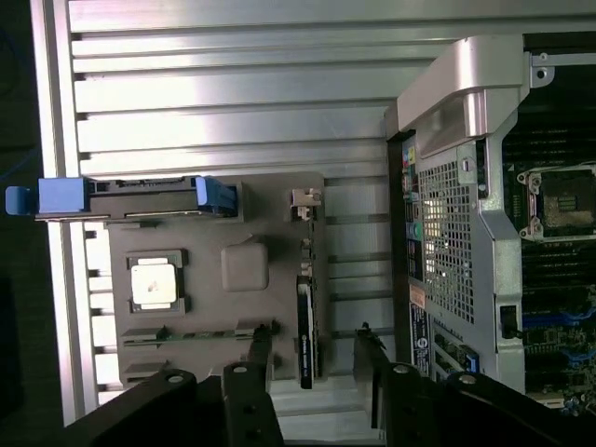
the hard drive at 121,196 distance from lens ... 218 mm
farther target (pixel 92,74, pixel 444,235) ... pixel 92,74
